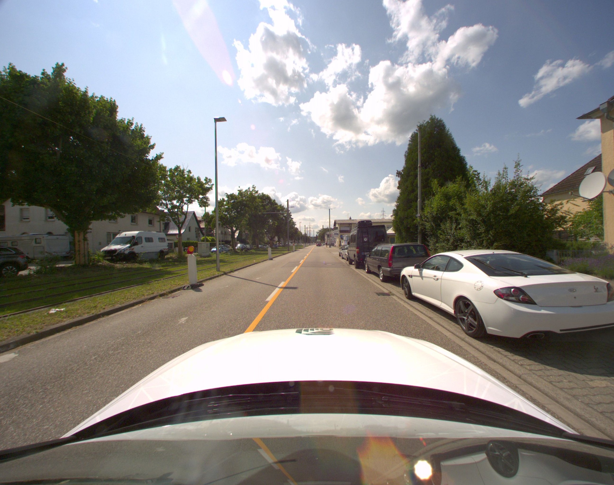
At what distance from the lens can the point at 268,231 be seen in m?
75.3

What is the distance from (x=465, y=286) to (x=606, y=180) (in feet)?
34.4

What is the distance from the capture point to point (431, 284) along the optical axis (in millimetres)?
4797

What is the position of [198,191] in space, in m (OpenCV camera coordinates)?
(-11.84, -5.17, 24.06)

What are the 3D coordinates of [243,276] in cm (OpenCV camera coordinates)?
(-305, 160, 1039)

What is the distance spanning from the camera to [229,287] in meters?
7.82

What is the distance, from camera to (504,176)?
12.6m

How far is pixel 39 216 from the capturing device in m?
26.7

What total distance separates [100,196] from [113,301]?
455 inches

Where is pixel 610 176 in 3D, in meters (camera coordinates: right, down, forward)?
(11.19, -2.39, 8.59)

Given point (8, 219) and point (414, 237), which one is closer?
point (414, 237)

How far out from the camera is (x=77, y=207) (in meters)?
14.1

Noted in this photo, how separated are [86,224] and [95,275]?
526 cm

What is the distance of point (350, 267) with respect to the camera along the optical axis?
14.3 meters

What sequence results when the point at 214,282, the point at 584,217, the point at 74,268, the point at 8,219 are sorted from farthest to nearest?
the point at 8,219 > the point at 584,217 > the point at 74,268 > the point at 214,282

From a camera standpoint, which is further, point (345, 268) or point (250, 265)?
point (250, 265)

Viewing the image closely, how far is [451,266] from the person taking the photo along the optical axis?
173 inches

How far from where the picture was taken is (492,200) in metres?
11.8

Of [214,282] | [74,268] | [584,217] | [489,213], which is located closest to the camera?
[214,282]

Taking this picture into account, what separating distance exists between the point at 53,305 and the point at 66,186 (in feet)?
38.6

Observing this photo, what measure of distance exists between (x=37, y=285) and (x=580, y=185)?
2202cm

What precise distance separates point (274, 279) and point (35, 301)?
6883 mm

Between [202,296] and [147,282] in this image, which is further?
[147,282]
